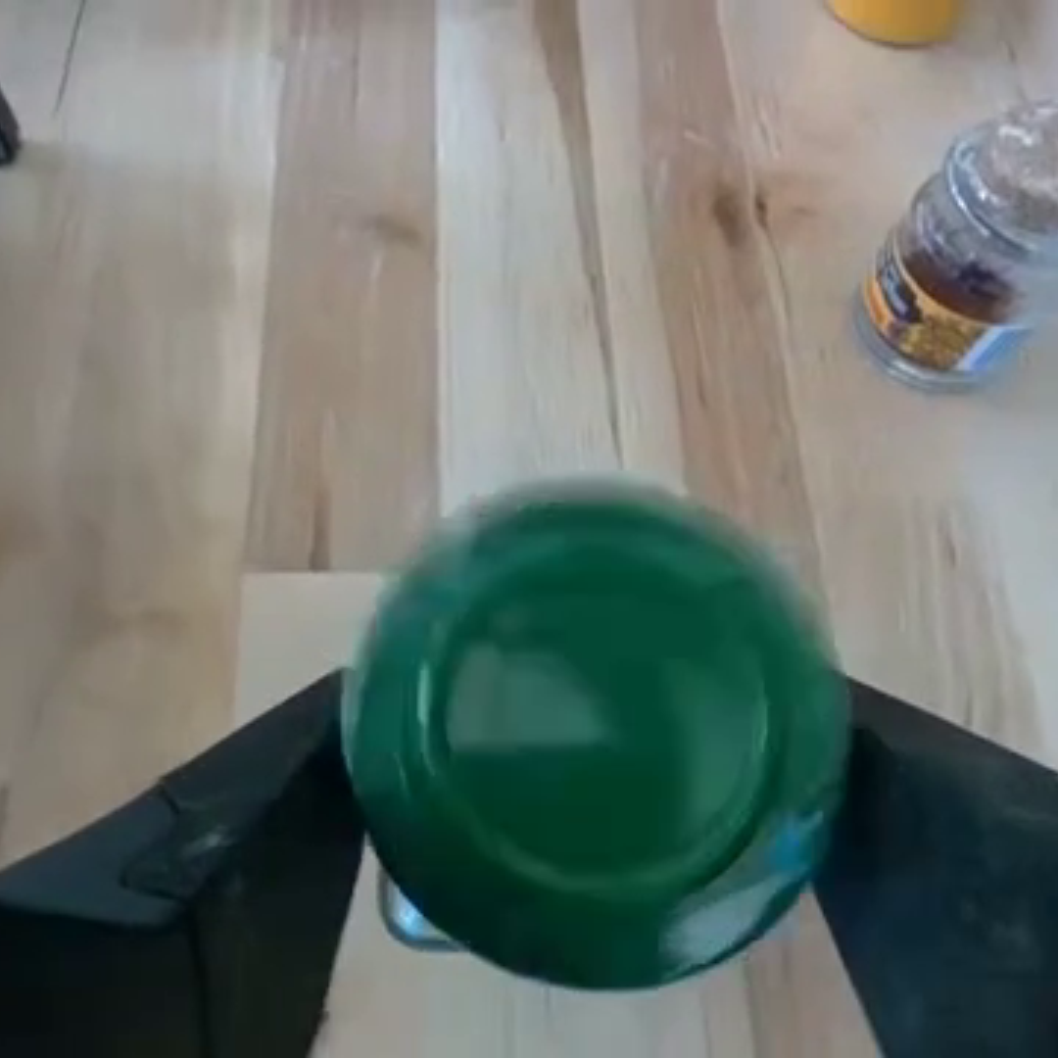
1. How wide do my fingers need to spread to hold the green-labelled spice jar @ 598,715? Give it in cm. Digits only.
4.3
